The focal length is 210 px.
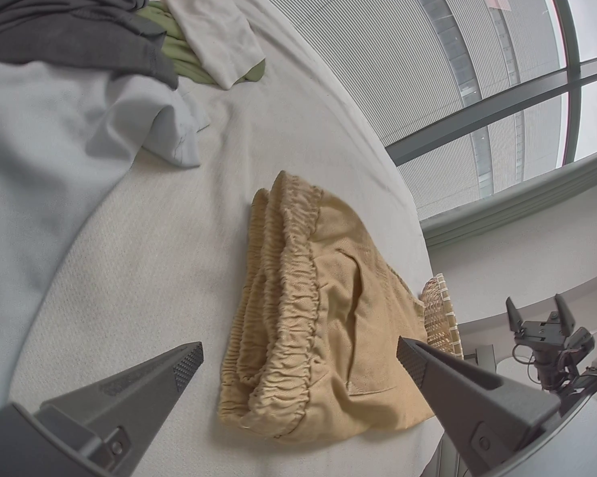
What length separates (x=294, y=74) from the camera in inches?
13.23

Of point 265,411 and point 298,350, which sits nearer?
point 265,411

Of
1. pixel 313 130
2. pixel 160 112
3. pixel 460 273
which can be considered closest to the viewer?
pixel 160 112

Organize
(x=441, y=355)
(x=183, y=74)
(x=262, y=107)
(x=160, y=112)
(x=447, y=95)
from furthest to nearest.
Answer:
(x=447, y=95), (x=262, y=107), (x=183, y=74), (x=160, y=112), (x=441, y=355)

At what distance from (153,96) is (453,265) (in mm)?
2212

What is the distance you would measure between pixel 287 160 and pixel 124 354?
0.21m

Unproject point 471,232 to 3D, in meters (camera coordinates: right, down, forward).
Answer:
(1.568, -0.053, 1.570)

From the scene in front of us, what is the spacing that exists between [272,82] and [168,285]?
29.9 centimetres

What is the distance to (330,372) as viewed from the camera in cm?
10.8

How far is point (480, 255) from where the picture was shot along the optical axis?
152.0 cm

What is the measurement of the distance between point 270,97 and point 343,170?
0.548ft

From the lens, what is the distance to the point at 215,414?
3.34 inches

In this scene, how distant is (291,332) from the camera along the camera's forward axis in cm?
9.5

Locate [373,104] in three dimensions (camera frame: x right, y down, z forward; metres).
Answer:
(0.451, -0.799, 1.081)

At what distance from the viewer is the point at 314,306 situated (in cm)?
11.4

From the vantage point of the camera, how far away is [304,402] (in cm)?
8.5

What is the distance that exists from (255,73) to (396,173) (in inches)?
43.31

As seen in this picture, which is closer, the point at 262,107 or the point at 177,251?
the point at 177,251

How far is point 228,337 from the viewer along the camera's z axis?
0.11 metres

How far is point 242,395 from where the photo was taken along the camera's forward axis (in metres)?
0.09

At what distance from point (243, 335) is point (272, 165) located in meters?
0.15

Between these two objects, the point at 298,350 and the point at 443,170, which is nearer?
the point at 298,350

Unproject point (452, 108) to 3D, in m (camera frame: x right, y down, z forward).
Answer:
(0.988, -0.832, 1.014)
